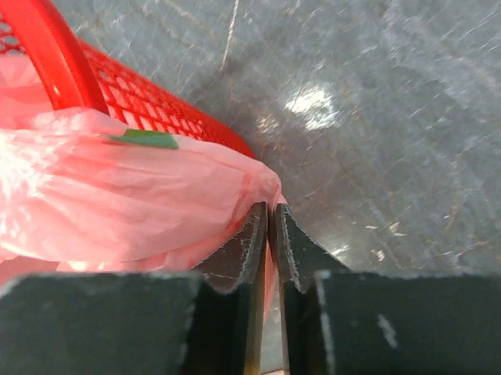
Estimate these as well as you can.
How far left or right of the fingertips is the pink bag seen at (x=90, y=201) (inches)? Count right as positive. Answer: -2.4
